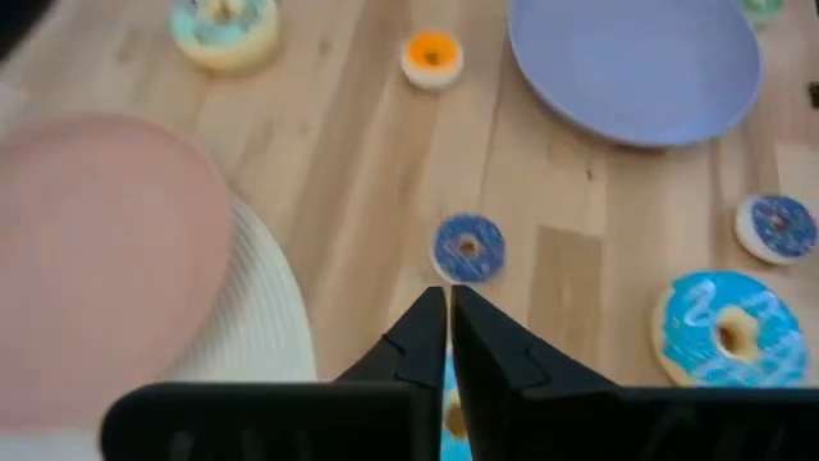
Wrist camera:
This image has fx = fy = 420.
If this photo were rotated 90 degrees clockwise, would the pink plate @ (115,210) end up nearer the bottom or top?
top

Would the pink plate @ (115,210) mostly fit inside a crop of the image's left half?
yes

